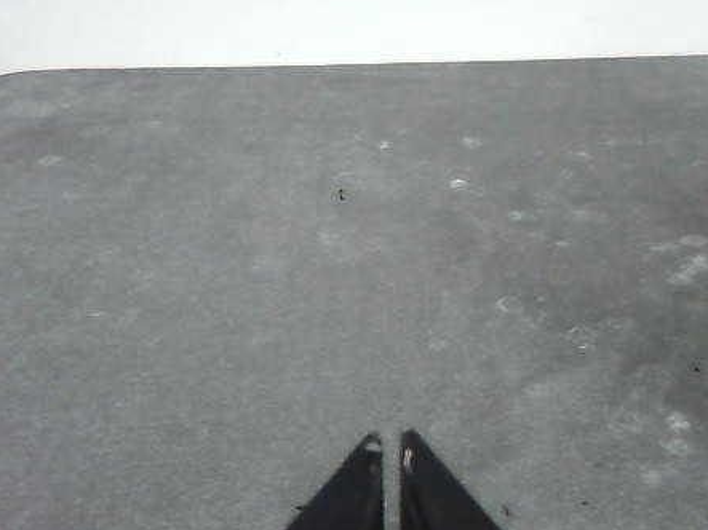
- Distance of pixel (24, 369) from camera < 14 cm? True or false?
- false
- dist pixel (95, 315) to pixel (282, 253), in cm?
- Approximately 10.3 cm.
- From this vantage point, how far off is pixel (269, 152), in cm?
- 53.4 cm from the camera.
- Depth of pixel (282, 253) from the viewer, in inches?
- The depth is 16.2 in.
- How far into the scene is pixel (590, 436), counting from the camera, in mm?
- It's about 280 mm away.
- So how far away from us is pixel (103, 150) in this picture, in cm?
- 55.0 cm or so.
